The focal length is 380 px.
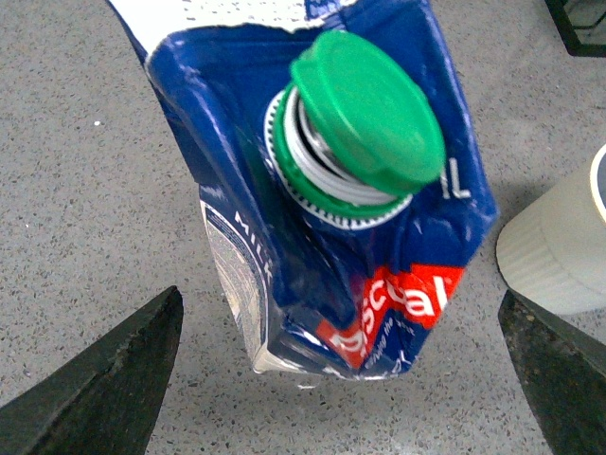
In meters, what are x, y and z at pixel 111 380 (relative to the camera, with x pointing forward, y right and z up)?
(0.070, -0.035, -0.027)

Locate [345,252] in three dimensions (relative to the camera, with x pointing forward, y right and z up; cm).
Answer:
(7.4, 0.8, -0.4)

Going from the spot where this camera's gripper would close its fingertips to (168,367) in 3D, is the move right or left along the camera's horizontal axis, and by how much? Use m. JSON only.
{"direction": "left", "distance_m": 0.043}

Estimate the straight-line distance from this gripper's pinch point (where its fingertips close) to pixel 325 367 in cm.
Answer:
2.0

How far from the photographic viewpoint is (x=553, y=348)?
81 mm

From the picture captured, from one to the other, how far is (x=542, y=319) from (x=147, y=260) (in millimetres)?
226

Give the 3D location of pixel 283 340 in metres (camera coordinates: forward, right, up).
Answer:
(0.106, -0.005, -0.030)

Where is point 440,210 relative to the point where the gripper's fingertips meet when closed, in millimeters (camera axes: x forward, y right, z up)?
(-28, 17, 23)

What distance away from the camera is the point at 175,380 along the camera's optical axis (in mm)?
220

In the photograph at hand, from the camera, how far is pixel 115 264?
0.804 feet

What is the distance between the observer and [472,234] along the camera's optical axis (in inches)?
2.82

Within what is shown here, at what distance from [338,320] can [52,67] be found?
359 millimetres

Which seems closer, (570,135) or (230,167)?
(230,167)

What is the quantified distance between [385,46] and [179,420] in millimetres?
216

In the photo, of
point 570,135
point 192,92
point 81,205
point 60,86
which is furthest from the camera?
point 570,135

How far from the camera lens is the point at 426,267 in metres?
0.079

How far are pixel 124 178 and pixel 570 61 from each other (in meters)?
0.422

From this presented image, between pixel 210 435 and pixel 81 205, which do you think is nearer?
pixel 210 435

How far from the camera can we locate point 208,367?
0.224 m

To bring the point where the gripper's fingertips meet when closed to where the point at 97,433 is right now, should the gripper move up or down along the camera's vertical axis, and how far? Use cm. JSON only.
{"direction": "down", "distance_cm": 1.7}

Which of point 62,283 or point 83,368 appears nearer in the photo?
point 83,368

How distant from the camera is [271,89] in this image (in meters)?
0.067

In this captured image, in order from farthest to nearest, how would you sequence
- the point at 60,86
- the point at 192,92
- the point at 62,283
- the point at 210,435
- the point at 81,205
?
the point at 60,86, the point at 81,205, the point at 62,283, the point at 210,435, the point at 192,92

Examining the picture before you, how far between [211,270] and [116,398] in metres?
0.178

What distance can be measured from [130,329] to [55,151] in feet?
0.850

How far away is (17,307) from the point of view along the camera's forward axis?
0.752 ft

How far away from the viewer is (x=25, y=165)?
0.889 ft
